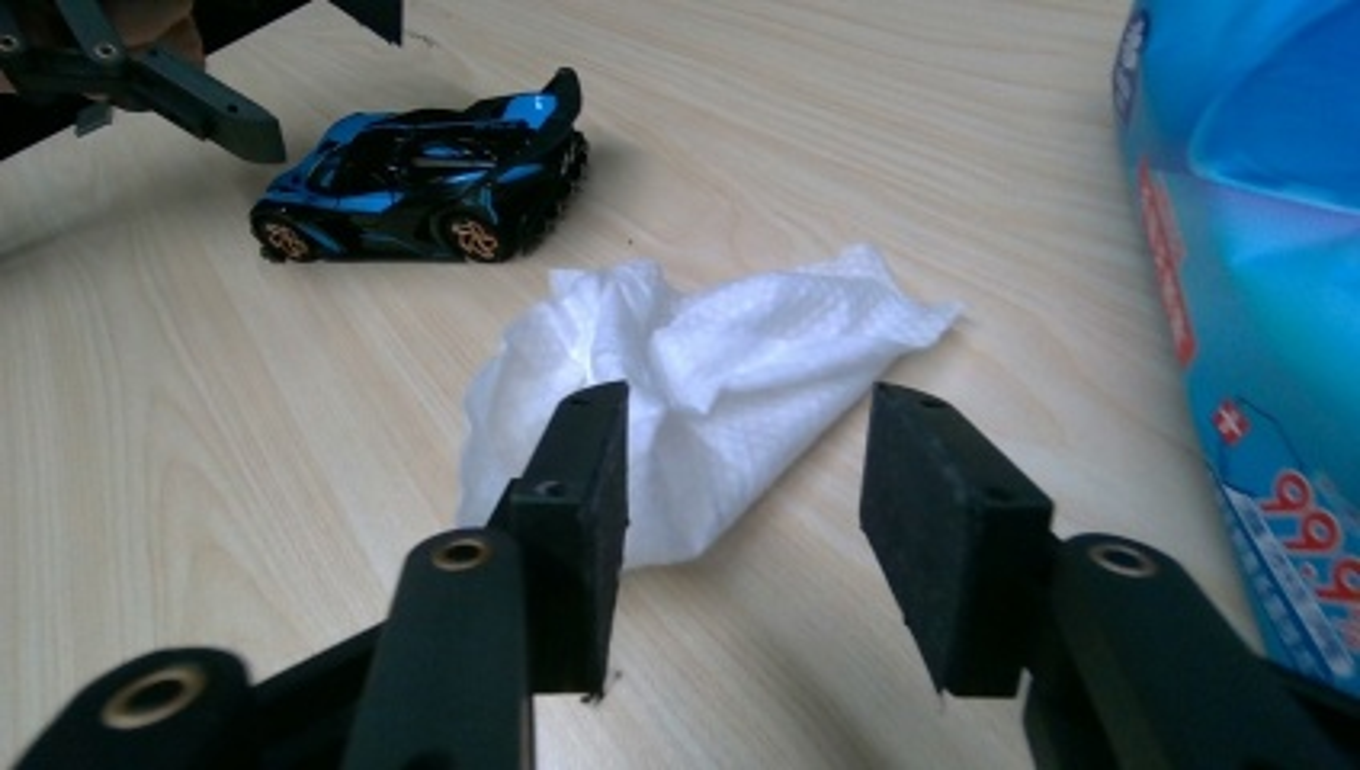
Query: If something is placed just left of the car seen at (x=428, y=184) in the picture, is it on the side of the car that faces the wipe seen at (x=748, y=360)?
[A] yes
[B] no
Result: [B] no
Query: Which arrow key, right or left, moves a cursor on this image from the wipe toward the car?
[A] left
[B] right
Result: [A] left
